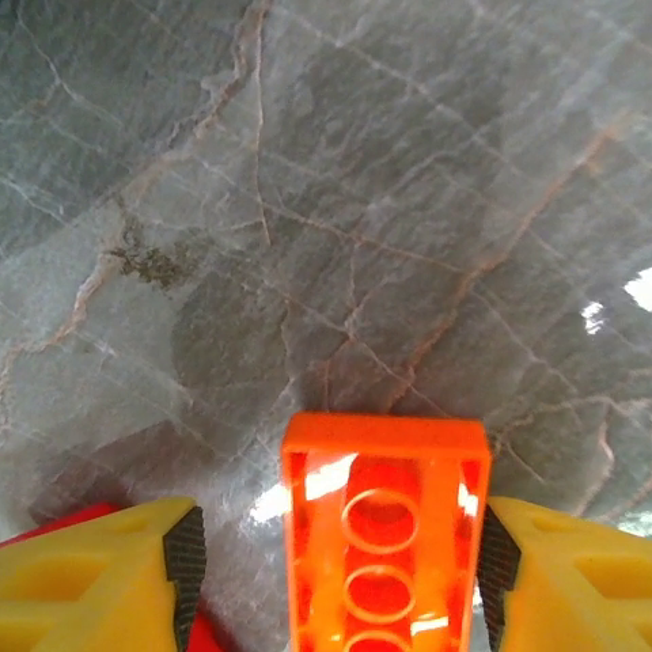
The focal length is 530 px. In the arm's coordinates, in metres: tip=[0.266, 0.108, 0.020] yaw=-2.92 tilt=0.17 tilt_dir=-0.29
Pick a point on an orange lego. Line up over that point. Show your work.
Orange lego: pixel (387, 489)
Spot straight below the gripper: (339, 521)
Gap right in the picture ≈ 0.009 m
Gap up in the picture ≈ 0.012 m
Picture right, in the arm's axes = (cos(yaw), sin(yaw)) = (cos(-2.92), sin(-2.92)) = (-0.976, -0.220)
Picture up, in the arm's axes = (-sin(yaw), cos(yaw)) = (0.220, -0.976)
Move = gap right * picture right + gap up * picture up = 0.009 * (-0.976, -0.220) + 0.012 * (0.220, -0.976) = (-0.006, -0.014) m
Target = tip + move = (0.266, 0.108) + (-0.006, -0.014) = (0.260, 0.094) m
Distance to move = sqrt((-0.006)^2 + (-0.014)^2) = 0.015 m
Already lined up (within 0.02 m)? 0.015 < 0.02, so yes
